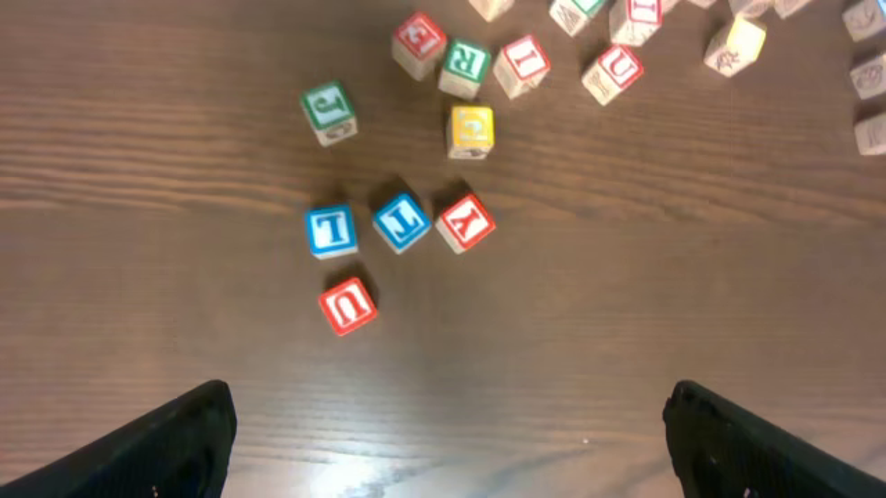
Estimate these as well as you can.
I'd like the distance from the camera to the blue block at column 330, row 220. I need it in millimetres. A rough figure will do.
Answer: Its depth is about 309 mm.
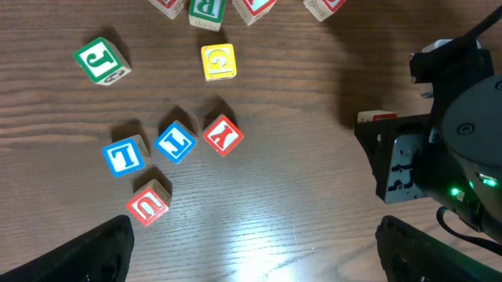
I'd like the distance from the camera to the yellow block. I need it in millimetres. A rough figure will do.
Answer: Its depth is about 239 mm.
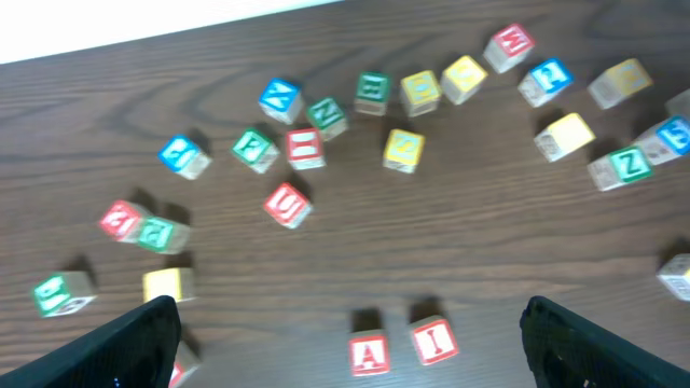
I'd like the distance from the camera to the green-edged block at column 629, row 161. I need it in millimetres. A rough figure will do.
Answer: Its depth is about 312 mm.
